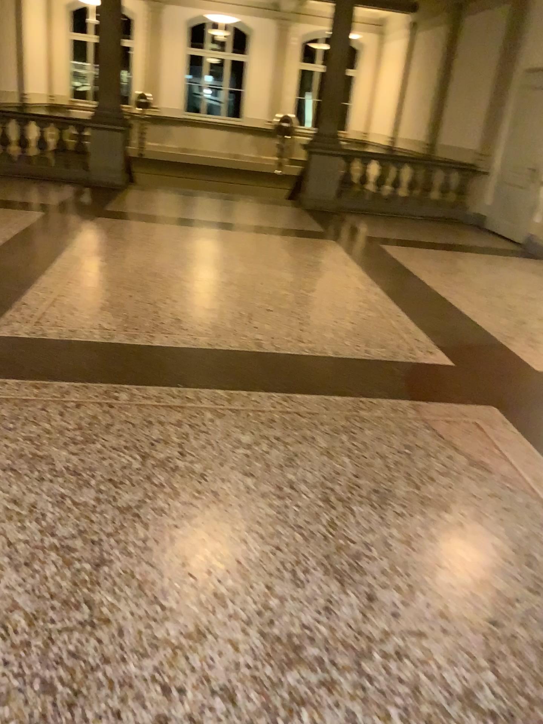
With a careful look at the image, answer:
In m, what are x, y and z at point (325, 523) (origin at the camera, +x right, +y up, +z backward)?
(0.19, -0.60, -2.12)

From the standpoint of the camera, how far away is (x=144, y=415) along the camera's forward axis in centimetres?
271

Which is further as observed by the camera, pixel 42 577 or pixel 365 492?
pixel 365 492

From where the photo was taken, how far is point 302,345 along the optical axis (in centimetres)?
367

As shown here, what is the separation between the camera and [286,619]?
5.56ft

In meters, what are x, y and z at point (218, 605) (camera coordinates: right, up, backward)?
(-0.15, -0.72, -1.71)

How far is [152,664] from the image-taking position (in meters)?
1.52

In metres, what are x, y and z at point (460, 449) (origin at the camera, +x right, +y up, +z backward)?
(0.87, -0.44, -2.74)

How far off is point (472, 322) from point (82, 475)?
3299mm

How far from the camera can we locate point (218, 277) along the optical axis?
4.89 meters

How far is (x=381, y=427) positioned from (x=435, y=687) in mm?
1404

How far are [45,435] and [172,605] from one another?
1.07 meters

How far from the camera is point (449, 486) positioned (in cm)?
244

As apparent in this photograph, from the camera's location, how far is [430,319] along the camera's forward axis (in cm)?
457

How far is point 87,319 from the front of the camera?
379 centimetres

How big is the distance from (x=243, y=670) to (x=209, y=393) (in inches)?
63.7

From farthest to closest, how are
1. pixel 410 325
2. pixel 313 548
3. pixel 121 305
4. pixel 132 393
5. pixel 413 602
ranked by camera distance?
pixel 410 325
pixel 121 305
pixel 132 393
pixel 313 548
pixel 413 602

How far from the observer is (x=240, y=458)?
8.05ft

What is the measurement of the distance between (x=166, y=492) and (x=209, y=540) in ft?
0.98

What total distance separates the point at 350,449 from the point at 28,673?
1.54 m

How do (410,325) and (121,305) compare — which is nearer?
(121,305)

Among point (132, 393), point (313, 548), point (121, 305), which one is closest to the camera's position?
point (313, 548)
